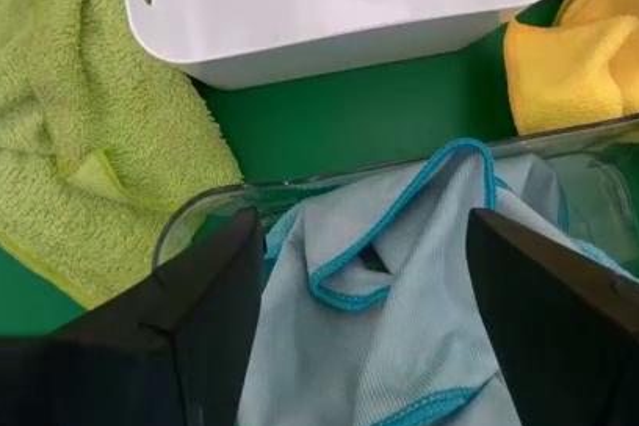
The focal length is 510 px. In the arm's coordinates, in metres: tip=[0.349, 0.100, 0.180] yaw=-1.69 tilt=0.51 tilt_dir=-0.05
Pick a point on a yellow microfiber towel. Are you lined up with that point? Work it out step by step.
Yellow microfiber towel: pixel (57, 137)
Where the gripper would land: (359, 239)
Gap right in the picture ~ -0.161 m
Gap up in the picture ~ 0.053 m
Picture right, in the arm's axes = (cos(yaw), sin(yaw)) = (cos(-1.69), sin(-1.69)) = (-0.119, -0.993)
Picture up, in the arm's axes = (-sin(yaw), cos(yaw)) = (0.993, -0.119)
Move = gap right * picture right + gap up * picture up = -0.161 * (-0.119, -0.993) + 0.053 * (0.993, -0.119) = (0.072, 0.154) m
Goal = tip + move = (0.349, 0.100) + (0.072, 0.154) = (0.421, 0.254) m
Distance to move = sqrt(0.072**2 + 0.154**2) = 0.170 m
Lined up (within 0.02 m)? 0.170 >= 0.02, so no
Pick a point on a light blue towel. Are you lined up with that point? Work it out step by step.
Light blue towel: pixel (373, 362)
Where the gripper would land: (359, 239)
Gap right in the picture ~ 0.004 m
Gap up in the picture ~ -0.040 m
Picture right, in the arm's axes = (cos(yaw), sin(yaw)) = (cos(-1.69), sin(-1.69)) = (-0.119, -0.993)
Picture up, in the arm's axes = (-sin(yaw), cos(yaw)) = (0.993, -0.119)
Move = gap right * picture right + gap up * picture up = 0.004 * (-0.119, -0.993) + (-0.040) * (0.993, -0.119) = (-0.040, 0.001) m
Goal = tip + move = (0.349, 0.100) + (-0.040, 0.001) = (0.309, 0.101) m
Distance to move = sqrt((-0.040)**2 + 0.001**2) = 0.040 m
Lined up (within 0.02 m)? 0.040 >= 0.02, so no
